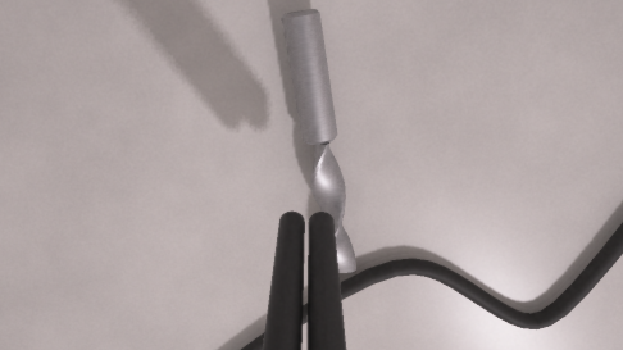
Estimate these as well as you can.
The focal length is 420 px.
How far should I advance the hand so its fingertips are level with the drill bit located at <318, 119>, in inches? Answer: 0.7 inches
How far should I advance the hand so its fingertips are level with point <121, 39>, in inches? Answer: 1.1 inches
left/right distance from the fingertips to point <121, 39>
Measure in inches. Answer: left by 2.2 inches
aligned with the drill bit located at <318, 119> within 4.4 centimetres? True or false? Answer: true
